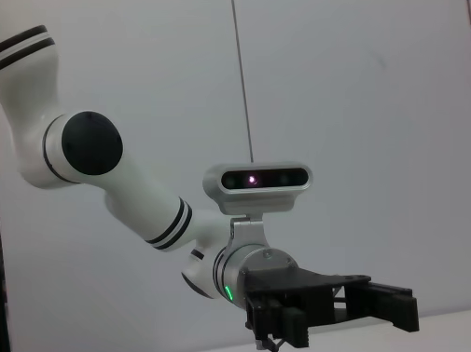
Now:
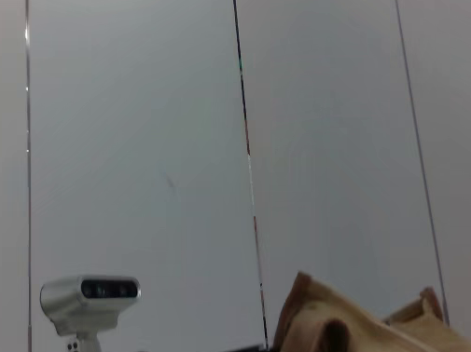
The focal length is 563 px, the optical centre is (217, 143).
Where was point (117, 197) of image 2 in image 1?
[328, 82]
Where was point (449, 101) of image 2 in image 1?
out of view
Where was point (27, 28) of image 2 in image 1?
out of view
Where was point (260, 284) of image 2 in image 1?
out of view
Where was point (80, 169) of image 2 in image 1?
[288, 57]
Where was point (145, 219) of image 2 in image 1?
[358, 101]
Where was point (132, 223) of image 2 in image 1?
[346, 107]
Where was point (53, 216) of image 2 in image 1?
[268, 106]
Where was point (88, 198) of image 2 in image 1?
[299, 86]
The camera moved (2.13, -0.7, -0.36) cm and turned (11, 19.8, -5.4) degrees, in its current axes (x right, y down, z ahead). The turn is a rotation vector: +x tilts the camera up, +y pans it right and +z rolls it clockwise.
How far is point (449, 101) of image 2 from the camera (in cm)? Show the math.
In image 1: out of view, so can't triangulate
Depth: about 64.1 cm
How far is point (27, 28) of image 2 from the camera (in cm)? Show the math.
In image 1: out of view, so can't triangulate
Depth: about 88.8 cm
